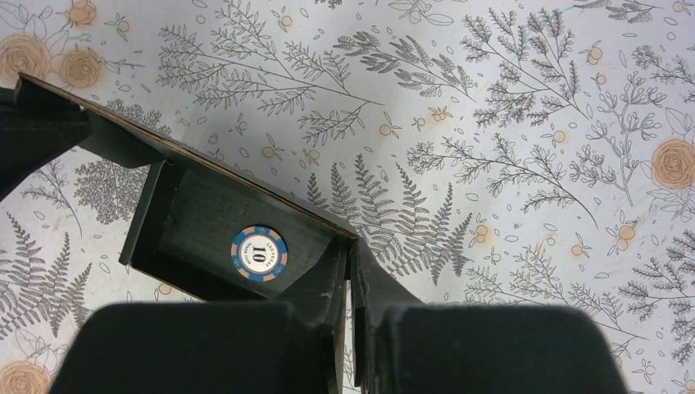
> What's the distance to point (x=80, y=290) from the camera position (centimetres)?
26.0 cm
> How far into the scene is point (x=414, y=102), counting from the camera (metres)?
0.264 m
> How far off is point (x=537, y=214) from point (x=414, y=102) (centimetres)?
12.8 cm
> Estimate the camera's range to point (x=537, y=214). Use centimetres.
27.2 cm
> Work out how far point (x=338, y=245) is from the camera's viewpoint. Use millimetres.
131 mm
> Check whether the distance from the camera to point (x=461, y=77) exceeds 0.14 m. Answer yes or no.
yes
